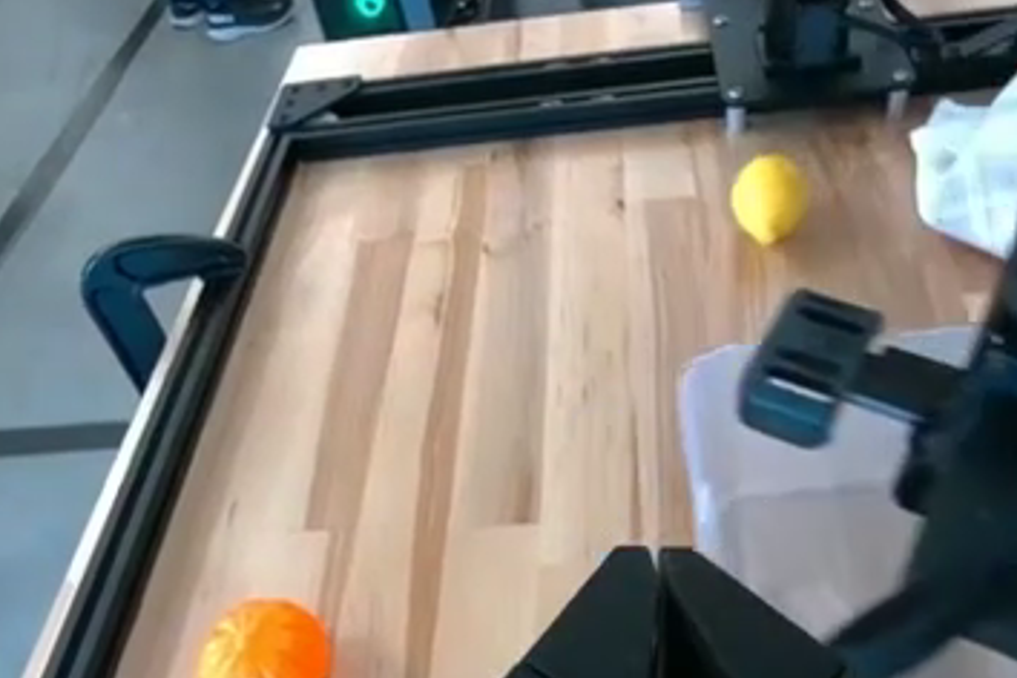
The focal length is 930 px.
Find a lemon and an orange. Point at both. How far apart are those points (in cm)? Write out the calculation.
Lemon: at (771, 191), depth ≈ 52.4 cm
Orange: at (262, 670), depth ≈ 36.2 cm
Difference across the image ≈ 32.5 cm
Depth difference = 52.4 − 36.2 = 16.2 cm
Total distance = √(difference across the image² + depth difference²) = √(32.5² + 16.2²) = 36.3 cm
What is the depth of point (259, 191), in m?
0.62
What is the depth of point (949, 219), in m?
0.51
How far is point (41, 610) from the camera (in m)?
1.52
